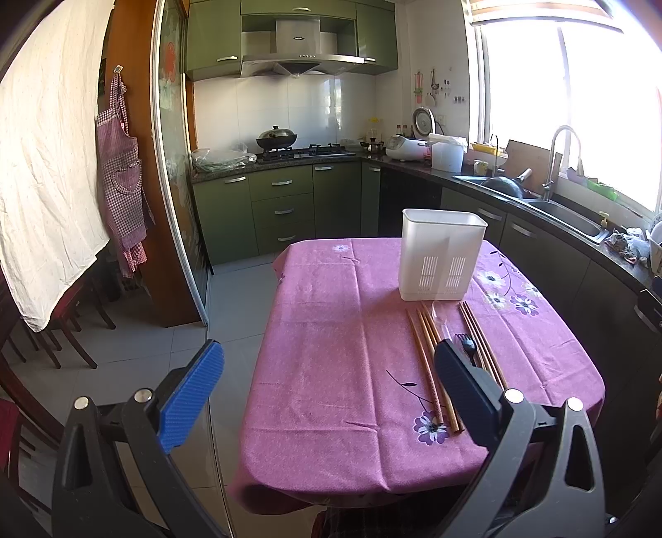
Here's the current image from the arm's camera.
Report the depth value at point (501, 174). (Unit: meters) Leave out the unit.

1.16

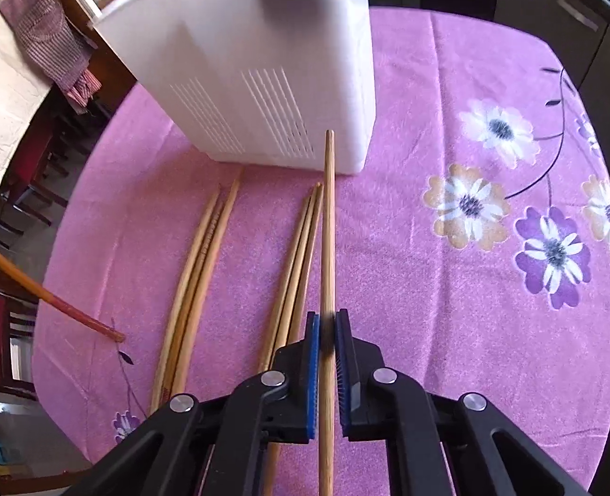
Report the depth value at point (305, 343). (Unit: meters) Leave out the unit.

0.10

